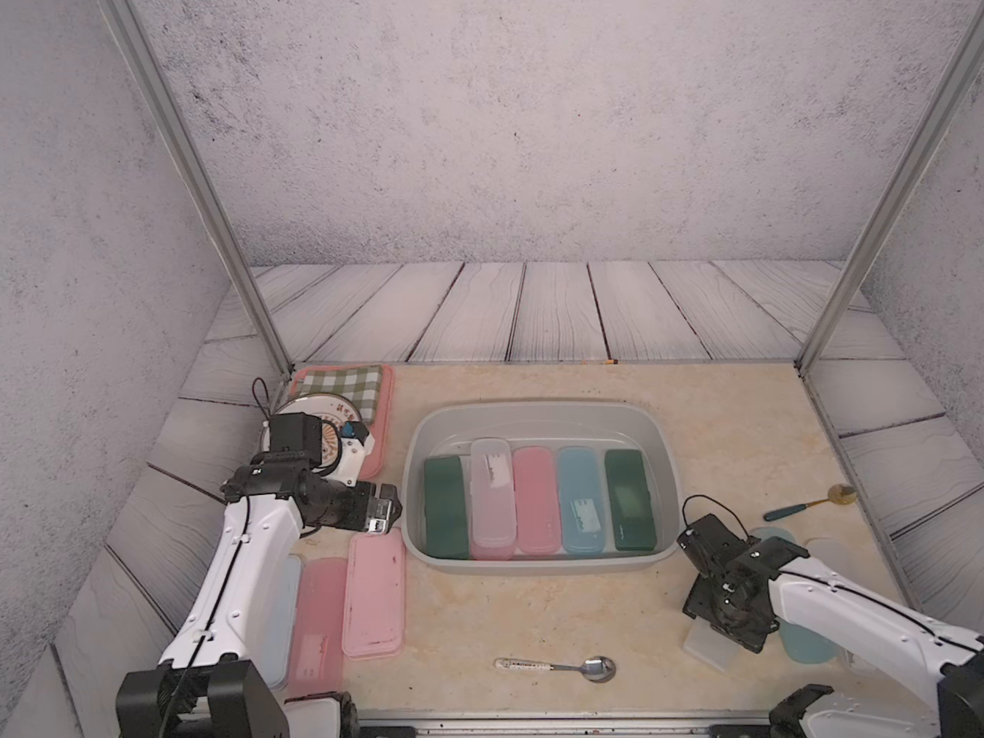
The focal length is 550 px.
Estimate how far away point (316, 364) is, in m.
1.261
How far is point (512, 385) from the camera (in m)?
1.212
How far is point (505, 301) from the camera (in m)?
1.147
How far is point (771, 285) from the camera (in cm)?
112.5
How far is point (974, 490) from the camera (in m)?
0.817
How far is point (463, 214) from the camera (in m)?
1.004
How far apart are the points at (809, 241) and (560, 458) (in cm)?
62.3
